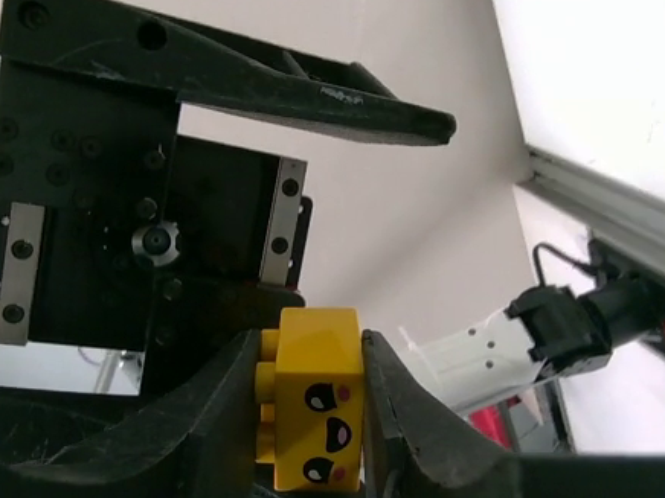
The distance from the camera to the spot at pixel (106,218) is 18.5 cm.
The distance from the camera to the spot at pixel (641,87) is 49.4 cm.
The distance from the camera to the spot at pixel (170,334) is 19.1 cm.
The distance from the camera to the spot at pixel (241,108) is 14.6 cm.
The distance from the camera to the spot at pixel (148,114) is 18.1 cm.
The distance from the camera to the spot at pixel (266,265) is 20.4 cm.
